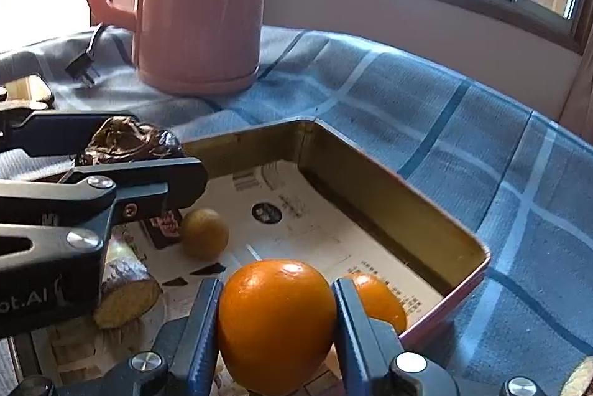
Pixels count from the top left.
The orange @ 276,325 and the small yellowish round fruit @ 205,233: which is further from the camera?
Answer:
The small yellowish round fruit
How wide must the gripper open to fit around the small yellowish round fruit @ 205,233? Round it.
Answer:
0.03 meters
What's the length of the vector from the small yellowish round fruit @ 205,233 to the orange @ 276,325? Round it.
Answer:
0.10 meters
